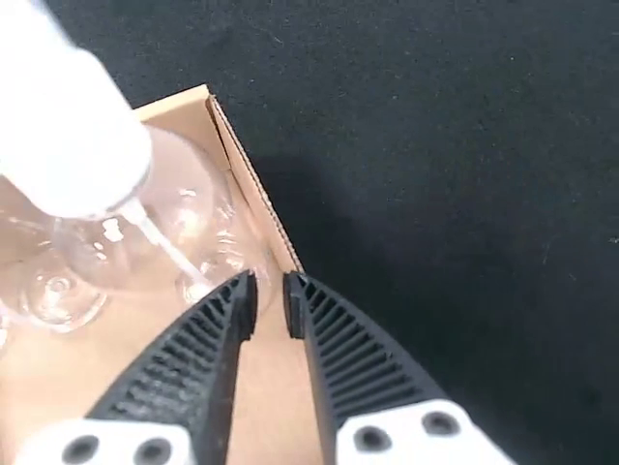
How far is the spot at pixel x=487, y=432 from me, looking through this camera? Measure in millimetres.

159 mm

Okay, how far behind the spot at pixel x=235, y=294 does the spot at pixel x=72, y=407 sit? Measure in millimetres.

51 mm

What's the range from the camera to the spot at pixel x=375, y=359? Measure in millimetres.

95 mm

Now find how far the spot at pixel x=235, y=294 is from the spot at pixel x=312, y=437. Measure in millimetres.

75 mm

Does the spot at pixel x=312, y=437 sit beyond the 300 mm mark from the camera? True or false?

false

